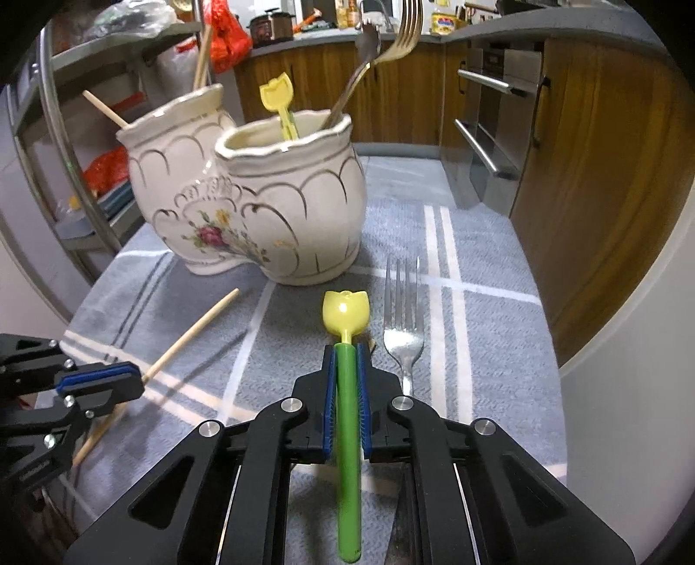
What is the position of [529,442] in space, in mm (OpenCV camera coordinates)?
(93, 80, 97)

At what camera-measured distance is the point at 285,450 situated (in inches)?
2.55

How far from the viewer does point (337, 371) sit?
0.368ft

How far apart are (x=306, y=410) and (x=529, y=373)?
4.97 inches

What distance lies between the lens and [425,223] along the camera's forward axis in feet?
0.689

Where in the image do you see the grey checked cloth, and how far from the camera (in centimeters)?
[478, 270], 17.6 centimeters

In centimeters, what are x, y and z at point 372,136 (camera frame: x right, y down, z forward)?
(14.0, -88.7, 139.5)

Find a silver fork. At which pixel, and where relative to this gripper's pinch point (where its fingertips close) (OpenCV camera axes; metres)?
(402, 330), offset (0.030, -0.012, 0.022)

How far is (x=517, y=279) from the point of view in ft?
0.551

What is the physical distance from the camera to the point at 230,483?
0.058 metres

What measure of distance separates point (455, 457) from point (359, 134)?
1.635 m

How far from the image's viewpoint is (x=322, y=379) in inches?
3.68

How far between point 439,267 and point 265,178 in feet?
0.415

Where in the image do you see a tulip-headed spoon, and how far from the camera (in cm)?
(346,313), 13.3 cm

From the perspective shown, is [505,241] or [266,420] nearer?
[266,420]

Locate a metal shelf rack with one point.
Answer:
(65, 144)

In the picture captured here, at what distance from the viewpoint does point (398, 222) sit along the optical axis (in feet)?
0.695

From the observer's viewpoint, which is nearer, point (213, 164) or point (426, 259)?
point (213, 164)

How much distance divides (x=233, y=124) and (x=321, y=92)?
144.5cm

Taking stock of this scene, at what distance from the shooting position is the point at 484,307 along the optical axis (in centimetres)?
15.5
